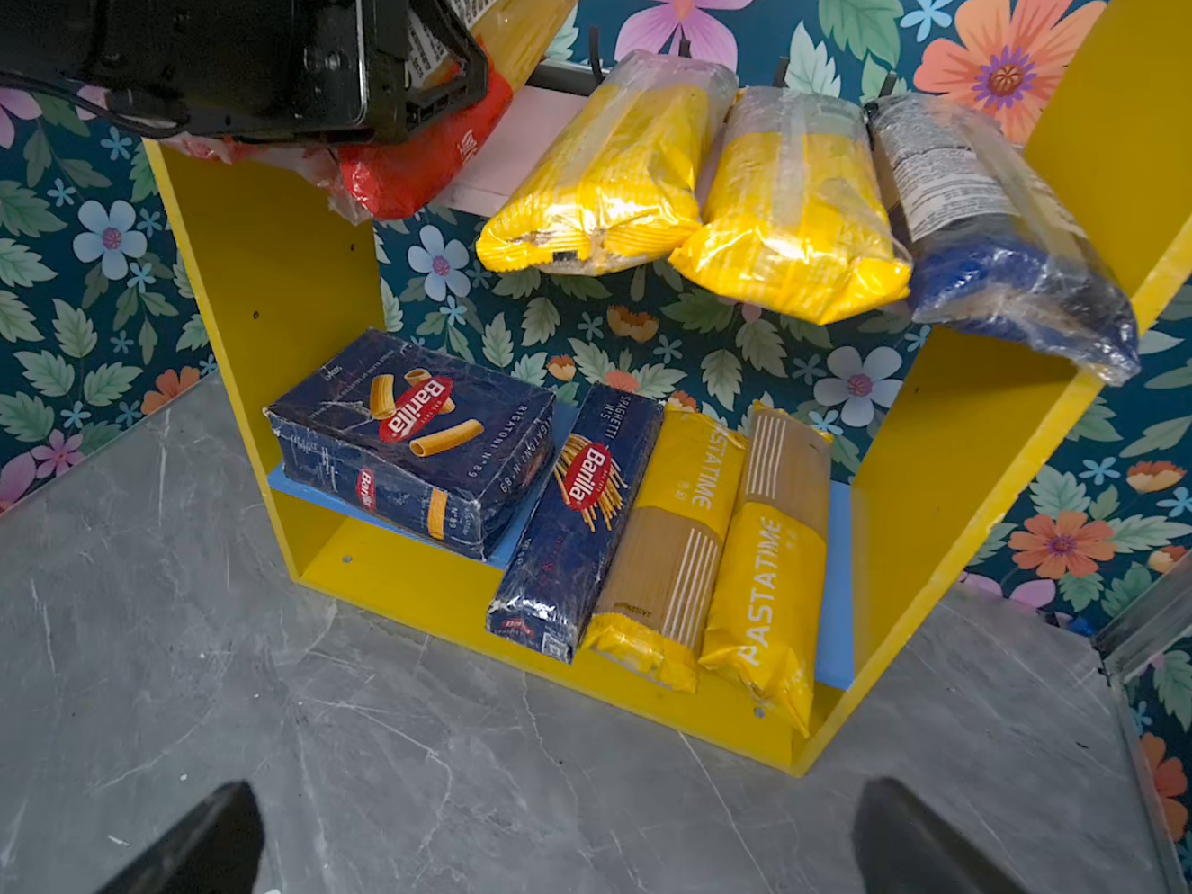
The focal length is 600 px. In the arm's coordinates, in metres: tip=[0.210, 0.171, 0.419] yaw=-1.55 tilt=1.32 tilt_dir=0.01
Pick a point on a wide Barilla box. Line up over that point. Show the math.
Wide Barilla box: at (409, 439)
Going straight down, the gripper lands: below the image
Error right in the image: about -0.100 m
Error up in the image: about 0.330 m
Image right, in the arm's axes = (cos(yaw), sin(yaw)) = (cos(-1.55), sin(-1.55)) = (0.021, -1.000)
Image up, in the arm's axes = (-sin(yaw), cos(yaw)) = (1.000, 0.021)
Move = error right * image right + error up * image up = -0.100 * (0.021, -1.000) + 0.330 * (1.000, 0.021) = (0.328, 0.107) m
Goal = tip + move = (0.210, 0.171) + (0.328, 0.107) = (0.538, 0.278) m
Length of the move = sqrt(0.328^2 + 0.107^2) = 0.345 m
Lined up already (within 0.02 m)? 0.345 >= 0.02, so no
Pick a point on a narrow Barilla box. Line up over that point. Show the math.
Narrow Barilla box: at (573, 522)
Going straight down, the gripper lands: below the image
Error right in the image: about 0.028 m
Error up in the image: about 0.273 m
Image right, in the arm's axes = (cos(yaw), sin(yaw)) = (cos(-1.55), sin(-1.55)) = (0.021, -1.000)
Image up, in the arm's axes = (-sin(yaw), cos(yaw)) = (1.000, 0.021)
Move = error right * image right + error up * image up = 0.028 * (0.021, -1.000) + 0.273 * (1.000, 0.021) = (0.274, -0.022) m
Goal = tip + move = (0.210, 0.171) + (0.274, -0.022) = (0.484, 0.149) m
Length of the move = sqrt(0.274^2 + (-0.022)^2) = 0.275 m
Lined up already (within 0.02 m)? 0.275 >= 0.02, so no
